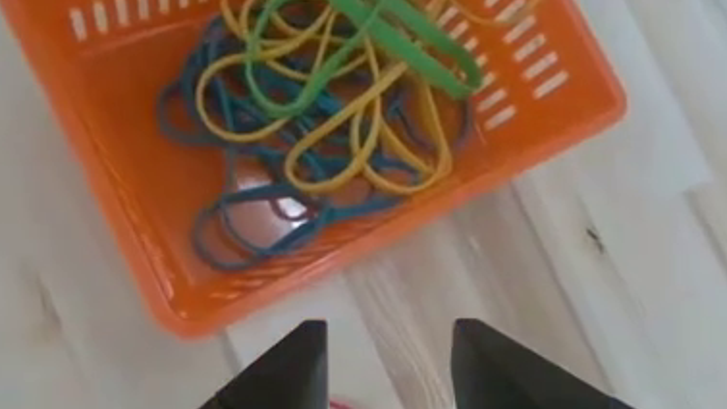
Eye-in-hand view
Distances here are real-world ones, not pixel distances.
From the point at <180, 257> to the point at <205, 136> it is 4 cm.
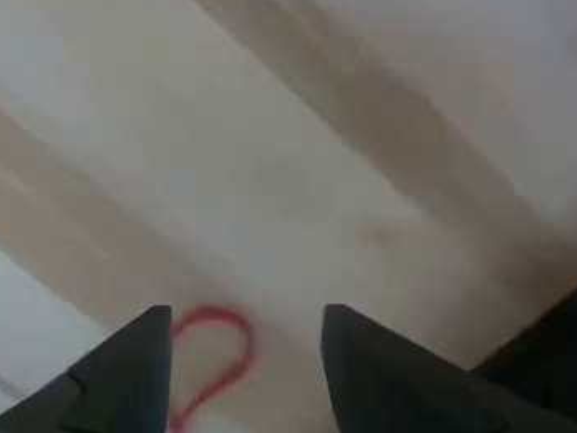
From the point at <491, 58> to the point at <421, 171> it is 3 cm.
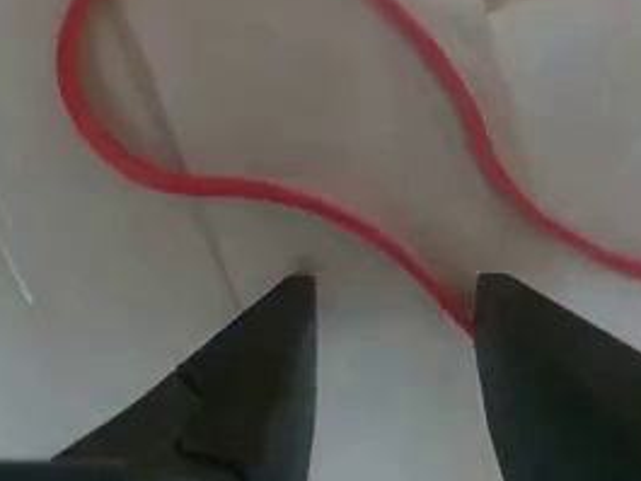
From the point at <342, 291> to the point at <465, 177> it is 2 cm.
